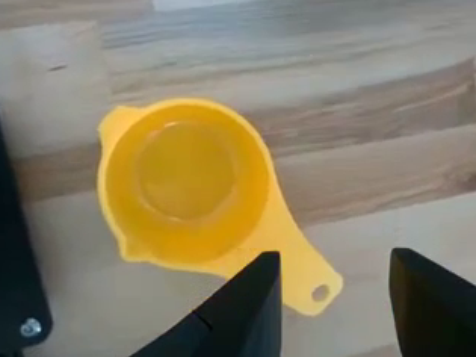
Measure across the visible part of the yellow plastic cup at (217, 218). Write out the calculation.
True size: about 7.4 cm
Edge pixels: (201, 271), (247, 120)
Size in the image = sqrt((247 - 201)^2 + (271 - 120)^2) = 158 px
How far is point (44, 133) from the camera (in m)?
0.252
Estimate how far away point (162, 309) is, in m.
0.282
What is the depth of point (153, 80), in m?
0.260
